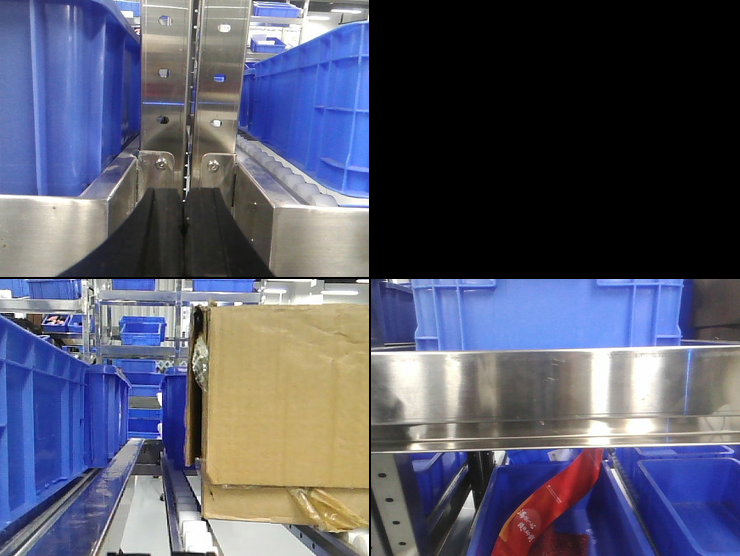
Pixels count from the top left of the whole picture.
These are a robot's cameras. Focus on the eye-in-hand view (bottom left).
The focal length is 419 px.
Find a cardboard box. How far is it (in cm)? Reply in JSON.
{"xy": [313, 406], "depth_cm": 36.7}
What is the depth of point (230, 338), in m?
0.37
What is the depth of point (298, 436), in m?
0.37
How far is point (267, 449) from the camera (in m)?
0.37
